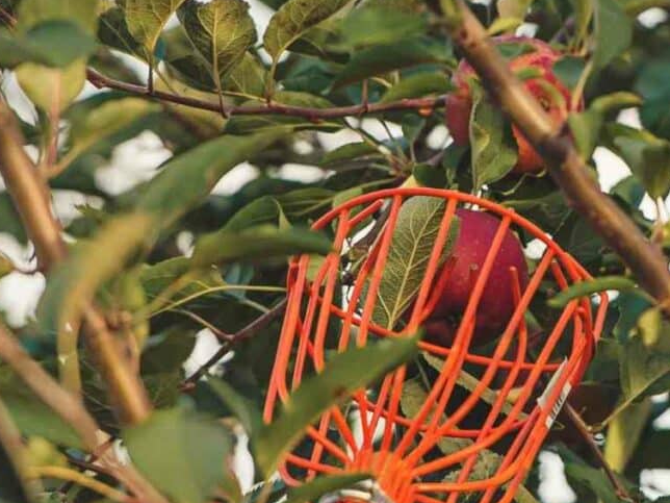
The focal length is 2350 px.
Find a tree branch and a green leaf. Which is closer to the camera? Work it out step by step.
Tree branch: at (272, 106), depth ~ 135.4 cm
Green leaf: at (327, 394), depth ~ 89.4 cm
Comparison: 89.4 < 135.4
Closer to the camera: green leaf
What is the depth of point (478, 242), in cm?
119.5
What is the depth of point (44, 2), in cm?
95.4
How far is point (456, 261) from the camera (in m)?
1.187
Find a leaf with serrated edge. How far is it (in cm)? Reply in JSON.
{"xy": [410, 256], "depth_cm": 116.0}
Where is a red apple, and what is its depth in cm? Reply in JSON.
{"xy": [533, 83], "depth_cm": 123.5}
